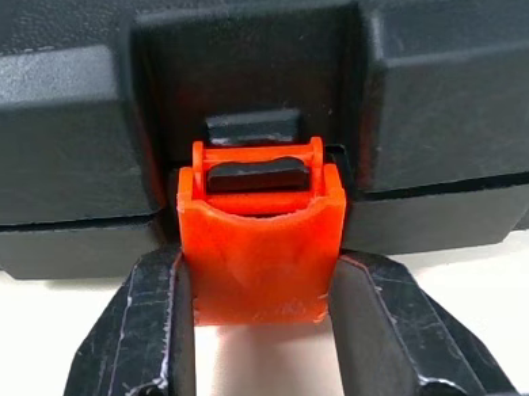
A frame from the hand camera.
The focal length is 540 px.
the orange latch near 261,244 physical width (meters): 0.029
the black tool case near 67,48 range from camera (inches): 3.3
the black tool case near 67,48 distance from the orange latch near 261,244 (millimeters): 45
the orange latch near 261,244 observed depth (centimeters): 9.6
